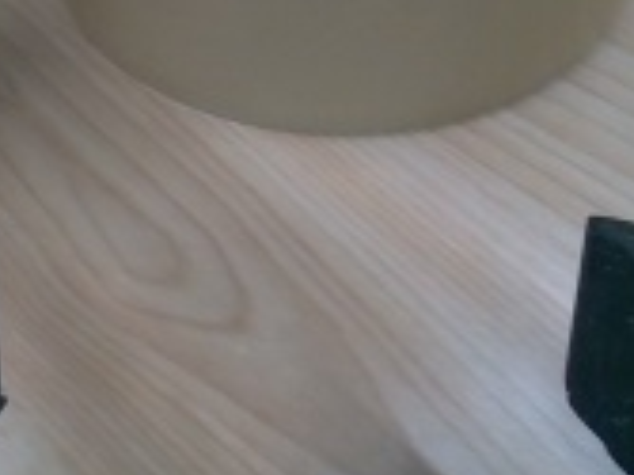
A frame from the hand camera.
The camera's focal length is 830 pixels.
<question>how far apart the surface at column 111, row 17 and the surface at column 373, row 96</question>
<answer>I'd say 2.1 in.</answer>
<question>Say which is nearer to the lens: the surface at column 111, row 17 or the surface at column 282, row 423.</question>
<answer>The nearer one is the surface at column 282, row 423.</answer>
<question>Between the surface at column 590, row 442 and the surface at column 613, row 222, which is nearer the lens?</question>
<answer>That would be the surface at column 613, row 222.</answer>
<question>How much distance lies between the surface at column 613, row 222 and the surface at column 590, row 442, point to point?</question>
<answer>Straight line: 1.9 in.</answer>
